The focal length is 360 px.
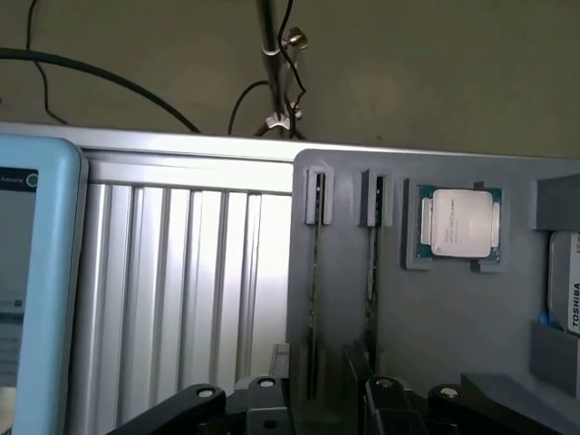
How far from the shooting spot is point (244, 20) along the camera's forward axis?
1107 mm

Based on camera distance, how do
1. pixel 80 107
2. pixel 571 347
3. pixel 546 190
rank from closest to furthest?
pixel 571 347 < pixel 546 190 < pixel 80 107

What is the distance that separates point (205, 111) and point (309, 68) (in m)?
0.349

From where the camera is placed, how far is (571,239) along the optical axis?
209 millimetres

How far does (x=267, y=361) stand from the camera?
0.793 feet

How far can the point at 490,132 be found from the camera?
3.586 feet

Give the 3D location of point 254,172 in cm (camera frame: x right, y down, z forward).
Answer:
(-2.4, -3.4, 24.5)

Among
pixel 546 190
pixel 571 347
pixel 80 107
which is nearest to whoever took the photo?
pixel 571 347

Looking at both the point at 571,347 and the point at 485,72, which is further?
the point at 485,72

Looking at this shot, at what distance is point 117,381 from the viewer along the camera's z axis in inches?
9.50

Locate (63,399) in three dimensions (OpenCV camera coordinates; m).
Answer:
(-0.140, 0.110, 0.219)

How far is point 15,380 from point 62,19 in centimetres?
127.7

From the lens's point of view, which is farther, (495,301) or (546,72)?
(546,72)

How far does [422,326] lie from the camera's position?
233 millimetres

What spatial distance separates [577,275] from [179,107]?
1.097m

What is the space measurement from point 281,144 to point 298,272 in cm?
8.7

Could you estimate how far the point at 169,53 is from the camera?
3.624 ft

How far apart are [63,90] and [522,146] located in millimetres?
1434

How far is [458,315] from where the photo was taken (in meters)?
0.233

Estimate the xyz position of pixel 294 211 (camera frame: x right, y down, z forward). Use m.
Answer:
(0.003, -0.007, 0.235)

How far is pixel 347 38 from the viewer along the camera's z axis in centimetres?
110.1

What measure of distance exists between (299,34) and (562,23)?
1161mm

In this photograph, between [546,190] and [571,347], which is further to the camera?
[546,190]
